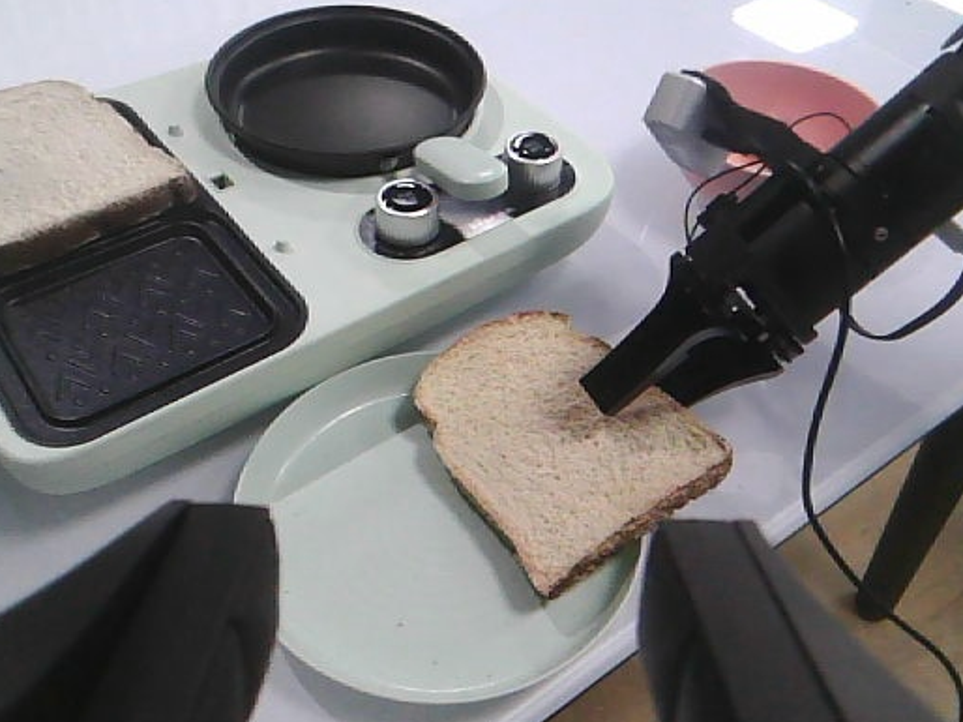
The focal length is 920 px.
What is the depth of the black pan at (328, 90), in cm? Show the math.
True size: about 16.2 cm
Opposite edges: (207, 90), (482, 90)
Size in pixels = 482 - 207 = 275 px
Depth = focal length * true size / size in pixels = 920 * 16.2 / 275 = 54.2 cm
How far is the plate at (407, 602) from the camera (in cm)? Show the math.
True size: about 17.2 cm
Opposite edges: (274, 421), (546, 676)
Size in pixels = sqrt((546 - 274)^2 + (676 - 421)^2) = 373 px
Depth = focal length * true size / size in pixels = 920 * 17.2 / 373 = 42.4 cm
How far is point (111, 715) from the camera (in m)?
0.079
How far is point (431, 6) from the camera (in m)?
0.781
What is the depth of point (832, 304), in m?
0.391
